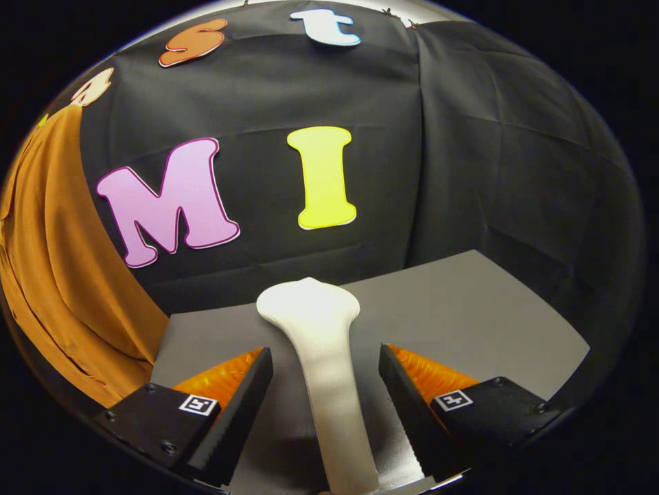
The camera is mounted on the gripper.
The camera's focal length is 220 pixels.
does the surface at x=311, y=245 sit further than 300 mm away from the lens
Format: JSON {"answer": true}
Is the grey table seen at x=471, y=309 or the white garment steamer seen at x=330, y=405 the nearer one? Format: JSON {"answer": "white garment steamer"}
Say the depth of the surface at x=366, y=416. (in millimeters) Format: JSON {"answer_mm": 131}
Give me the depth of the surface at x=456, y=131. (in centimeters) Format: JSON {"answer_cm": 53.2}
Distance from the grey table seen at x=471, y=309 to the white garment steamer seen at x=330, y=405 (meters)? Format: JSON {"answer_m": 0.210}
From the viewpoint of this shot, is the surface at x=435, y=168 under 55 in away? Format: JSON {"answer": true}
